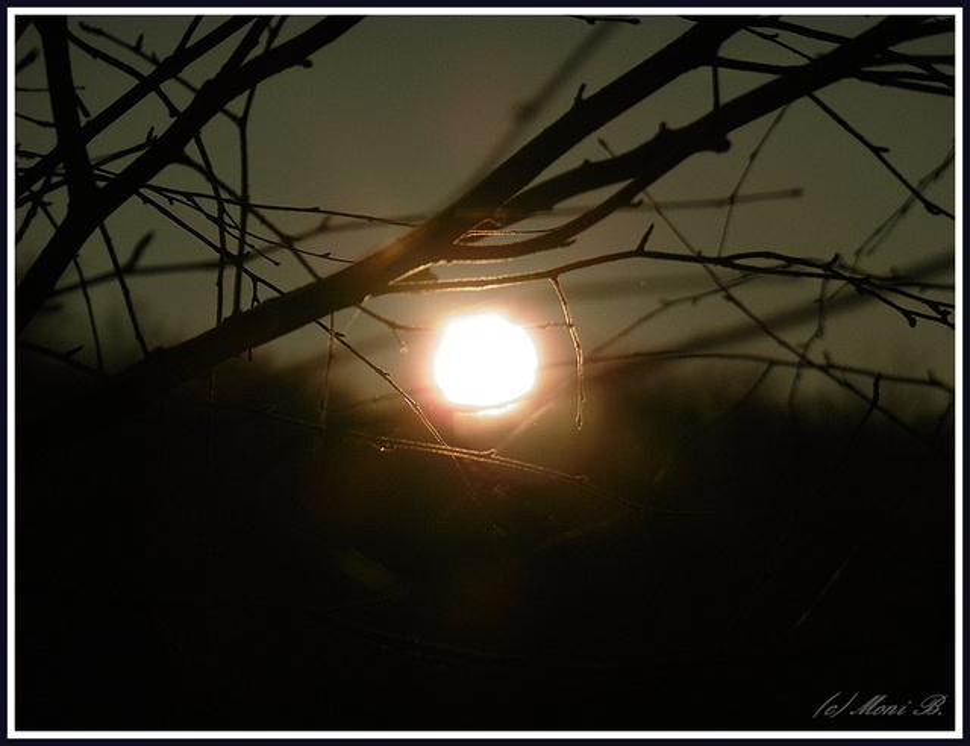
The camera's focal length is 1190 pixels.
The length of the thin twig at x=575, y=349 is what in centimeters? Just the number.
13.1
